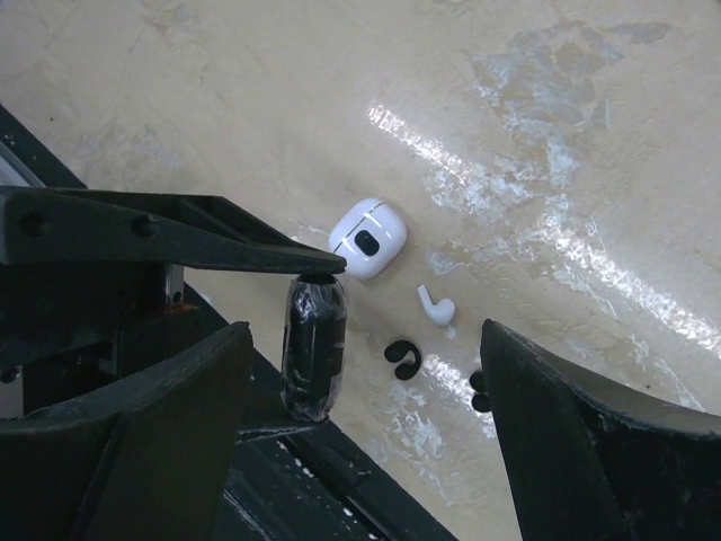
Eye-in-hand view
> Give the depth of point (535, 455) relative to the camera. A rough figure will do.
10 centimeters
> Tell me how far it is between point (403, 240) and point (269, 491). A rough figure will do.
22 centimeters
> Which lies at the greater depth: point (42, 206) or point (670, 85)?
point (670, 85)
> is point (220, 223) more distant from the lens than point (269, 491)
no
